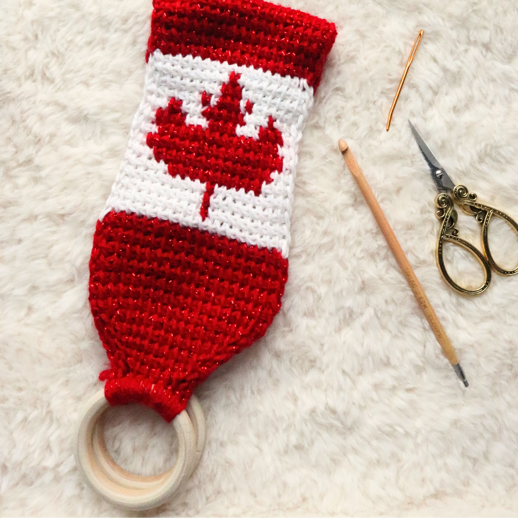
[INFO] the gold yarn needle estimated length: 6.0 centimeters
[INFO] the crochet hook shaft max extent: 15.3 centimeters
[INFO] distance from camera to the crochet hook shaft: 38.9 centimeters
